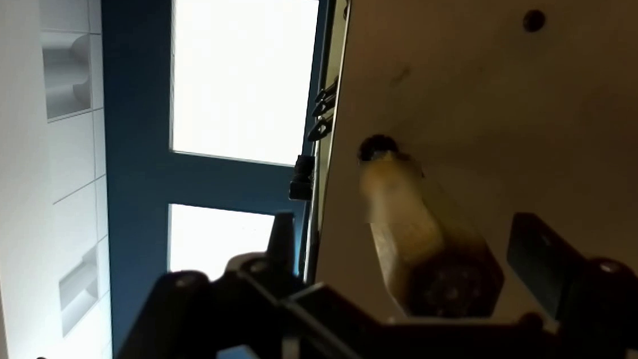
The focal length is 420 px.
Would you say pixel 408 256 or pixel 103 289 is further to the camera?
pixel 103 289

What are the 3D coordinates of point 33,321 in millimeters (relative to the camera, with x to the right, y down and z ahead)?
(-2161, 1080, 3169)

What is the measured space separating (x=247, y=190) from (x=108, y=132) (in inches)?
55.95

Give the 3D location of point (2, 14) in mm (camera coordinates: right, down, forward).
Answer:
(-1810, -945, 2400)

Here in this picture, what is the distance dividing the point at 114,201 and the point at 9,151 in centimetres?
160.4

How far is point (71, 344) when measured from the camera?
386.4 cm

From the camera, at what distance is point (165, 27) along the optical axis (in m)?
3.689

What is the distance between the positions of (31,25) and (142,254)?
2441 millimetres

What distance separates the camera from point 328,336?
0.083 m

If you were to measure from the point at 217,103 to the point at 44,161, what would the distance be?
1.458 meters

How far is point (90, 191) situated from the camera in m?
3.860

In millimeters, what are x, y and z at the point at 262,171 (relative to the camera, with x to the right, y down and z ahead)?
(-545, -79, 4009)

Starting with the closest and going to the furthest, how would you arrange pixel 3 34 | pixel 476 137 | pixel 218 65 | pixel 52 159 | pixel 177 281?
pixel 177 281 < pixel 476 137 < pixel 3 34 < pixel 52 159 < pixel 218 65

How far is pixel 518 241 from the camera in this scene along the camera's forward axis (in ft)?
0.505

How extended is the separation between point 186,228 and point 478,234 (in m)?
4.365

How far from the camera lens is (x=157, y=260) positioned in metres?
4.351

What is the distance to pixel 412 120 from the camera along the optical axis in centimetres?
29.1

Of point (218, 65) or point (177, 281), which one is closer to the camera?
point (177, 281)

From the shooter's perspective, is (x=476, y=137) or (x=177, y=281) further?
(x=476, y=137)

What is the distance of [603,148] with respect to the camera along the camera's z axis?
0.294 metres

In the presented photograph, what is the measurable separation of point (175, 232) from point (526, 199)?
14.090ft

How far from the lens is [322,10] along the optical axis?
11.758 feet

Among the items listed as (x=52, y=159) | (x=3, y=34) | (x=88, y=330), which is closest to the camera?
(x=3, y=34)
